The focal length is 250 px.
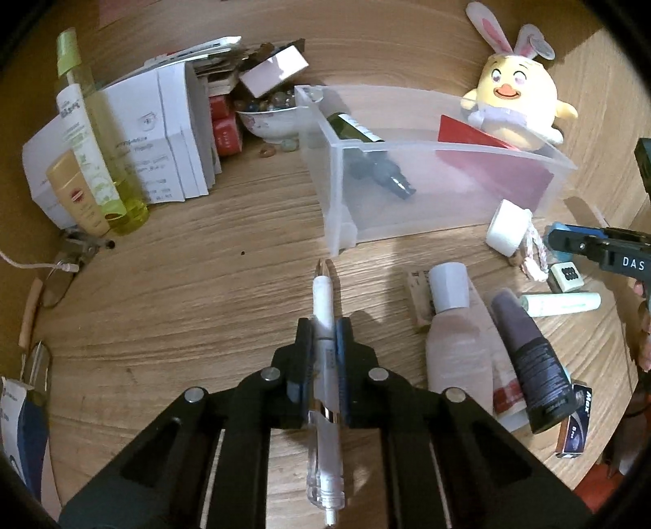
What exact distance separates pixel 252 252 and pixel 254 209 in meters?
0.049

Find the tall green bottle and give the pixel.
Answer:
[88,130]

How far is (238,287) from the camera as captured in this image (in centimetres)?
15.2

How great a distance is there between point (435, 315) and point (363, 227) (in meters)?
0.072

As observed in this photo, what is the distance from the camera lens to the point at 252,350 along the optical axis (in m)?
0.126

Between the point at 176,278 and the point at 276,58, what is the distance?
24.7 cm

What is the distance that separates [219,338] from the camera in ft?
0.426

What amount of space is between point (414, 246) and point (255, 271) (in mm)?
111

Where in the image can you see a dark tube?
[533, 366]

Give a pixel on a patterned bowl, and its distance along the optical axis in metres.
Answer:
[271, 120], 0.233 metres

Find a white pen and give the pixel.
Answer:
[324,309]

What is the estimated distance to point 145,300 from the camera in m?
0.144

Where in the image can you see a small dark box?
(574,423)

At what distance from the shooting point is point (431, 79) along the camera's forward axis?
31.0 centimetres

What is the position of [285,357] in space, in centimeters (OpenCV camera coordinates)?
(-1.5, 3.5, 8.7)

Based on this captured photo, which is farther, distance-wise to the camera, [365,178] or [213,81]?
[213,81]

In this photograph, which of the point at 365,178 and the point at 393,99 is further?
the point at 393,99

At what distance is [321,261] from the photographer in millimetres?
163

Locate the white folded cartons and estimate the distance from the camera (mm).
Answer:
(163, 134), 157 mm

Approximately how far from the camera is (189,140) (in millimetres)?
168

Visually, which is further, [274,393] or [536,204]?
[536,204]

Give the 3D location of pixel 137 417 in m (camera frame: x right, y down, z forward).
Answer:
(-0.109, 0.089, 0.093)

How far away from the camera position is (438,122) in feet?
0.842
